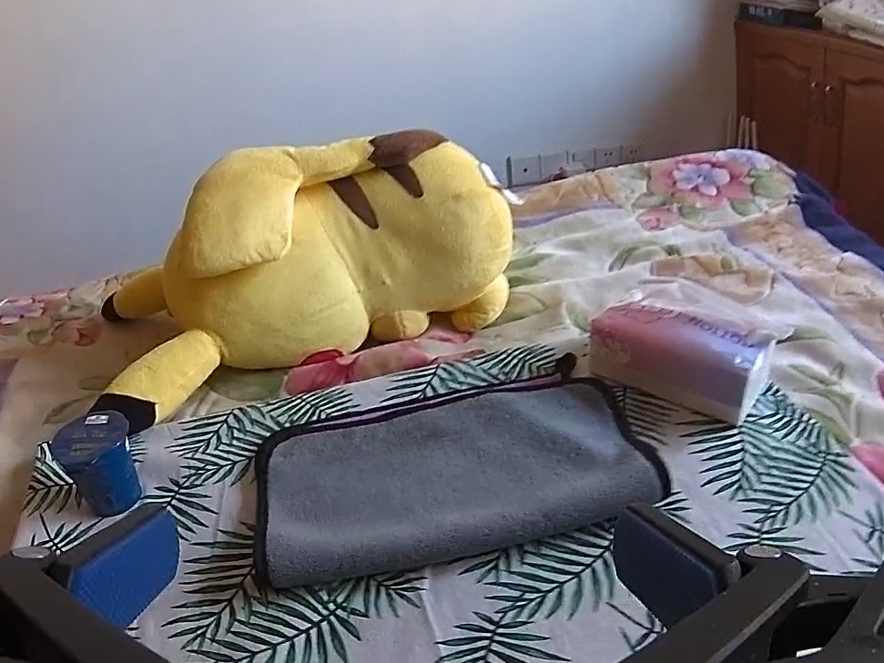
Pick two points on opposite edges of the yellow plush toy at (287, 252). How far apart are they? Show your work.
Actual span: about 22.4 cm
Edge pixels: (256, 148), (317, 351)
Span in the image = sqrt((317 - 256)^2 + (351 - 148)^2) = 212 px
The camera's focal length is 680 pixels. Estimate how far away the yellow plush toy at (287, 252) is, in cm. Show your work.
Depth = focal length * actual span / span in the image = 680 * 22.4 / 212 = 71.8 cm
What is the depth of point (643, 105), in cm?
174.9
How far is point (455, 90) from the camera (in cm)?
165.5
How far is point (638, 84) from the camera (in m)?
1.72
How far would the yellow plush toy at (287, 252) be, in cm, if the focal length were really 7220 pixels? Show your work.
Depth = focal length * actual span / span in the image = 7220 * 22.4 / 212 = 762.9 cm
